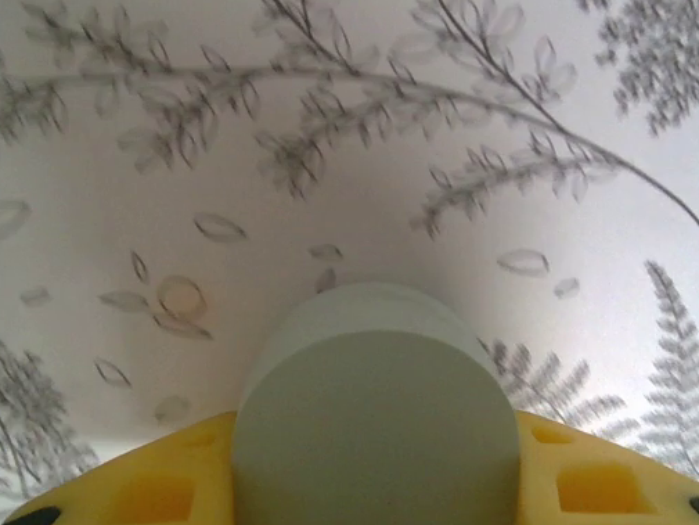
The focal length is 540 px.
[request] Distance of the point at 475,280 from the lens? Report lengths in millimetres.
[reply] Somewhere near 93 millimetres.
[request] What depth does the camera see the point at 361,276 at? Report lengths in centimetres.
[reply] Estimated at 9.2 centimetres.
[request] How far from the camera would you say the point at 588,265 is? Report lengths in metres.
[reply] 0.093 metres.
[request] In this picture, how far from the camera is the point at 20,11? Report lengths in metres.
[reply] I'd say 0.079 metres.
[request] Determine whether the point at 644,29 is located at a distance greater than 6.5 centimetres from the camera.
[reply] Yes.
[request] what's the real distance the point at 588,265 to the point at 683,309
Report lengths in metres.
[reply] Just about 0.021 metres.
